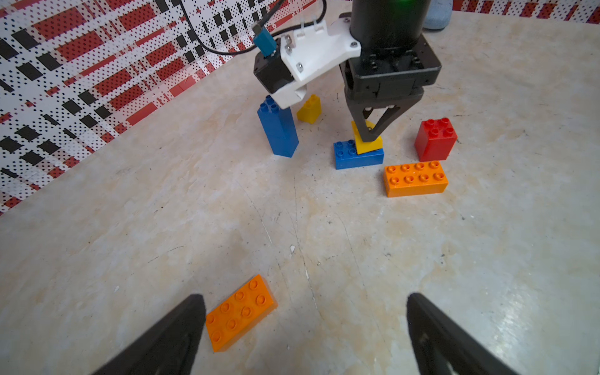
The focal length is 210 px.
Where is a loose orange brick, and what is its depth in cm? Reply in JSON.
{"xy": [240, 311], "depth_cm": 20.1}
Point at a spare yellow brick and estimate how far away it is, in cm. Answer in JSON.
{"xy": [310, 109], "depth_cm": 33.8}
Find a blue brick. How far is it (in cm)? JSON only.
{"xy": [352, 158], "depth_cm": 27.7}
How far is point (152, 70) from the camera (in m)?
0.48
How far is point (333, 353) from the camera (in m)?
0.19
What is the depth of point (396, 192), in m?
0.25
